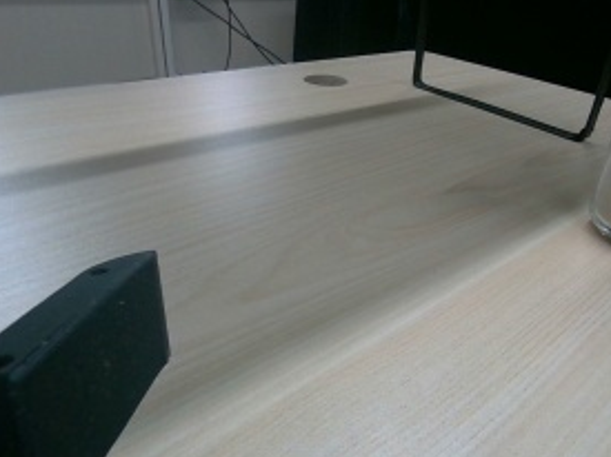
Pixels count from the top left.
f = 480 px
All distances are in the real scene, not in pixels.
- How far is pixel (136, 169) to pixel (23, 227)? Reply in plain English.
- The direct distance between pixel (136, 169) and pixel (23, 227) works out to 8.9 centimetres.
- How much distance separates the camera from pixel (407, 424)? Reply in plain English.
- The depth of pixel (407, 424) is 17.2 centimetres.
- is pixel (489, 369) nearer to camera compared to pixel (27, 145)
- yes
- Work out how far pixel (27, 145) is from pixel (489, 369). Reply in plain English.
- A string stretched from pixel (27, 145) to pixel (489, 369) would measure 36.2 centimetres.
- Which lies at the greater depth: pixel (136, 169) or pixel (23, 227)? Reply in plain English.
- In terms of distance to the camera, between pixel (136, 169) and pixel (23, 227) the larger belongs to pixel (136, 169).
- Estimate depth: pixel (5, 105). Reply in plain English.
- The camera is separated from pixel (5, 105) by 45.8 centimetres.
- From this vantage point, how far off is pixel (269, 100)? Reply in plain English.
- Seen from the camera, pixel (269, 100) lies at a depth of 50.7 centimetres.
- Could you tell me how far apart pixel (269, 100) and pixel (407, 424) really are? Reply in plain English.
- Measured in 3D, the distance from pixel (269, 100) to pixel (407, 424) is 39.9 centimetres.
